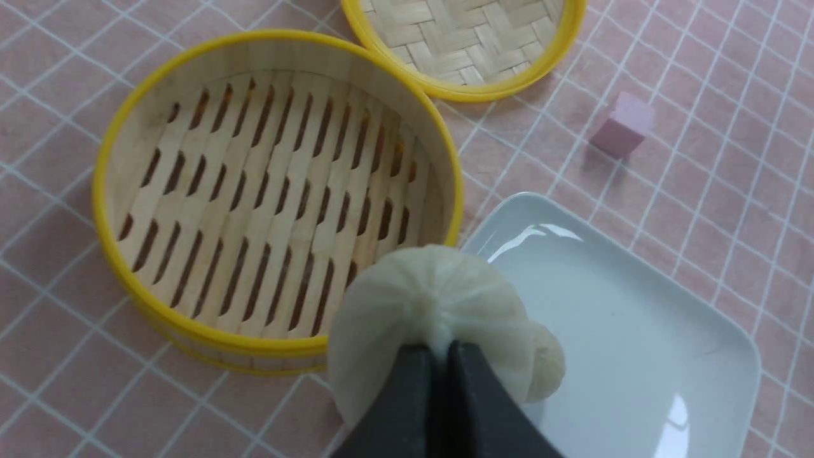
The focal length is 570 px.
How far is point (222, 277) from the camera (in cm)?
35.2
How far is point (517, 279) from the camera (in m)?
0.416
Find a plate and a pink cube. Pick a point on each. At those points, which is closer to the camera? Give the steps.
Plate: pixel (654, 398), depth ≈ 40.2 cm
Pink cube: pixel (626, 128), depth ≈ 45.4 cm
Depths: 40.2 < 45.4
Closer to the camera: plate
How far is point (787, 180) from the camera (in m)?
0.515
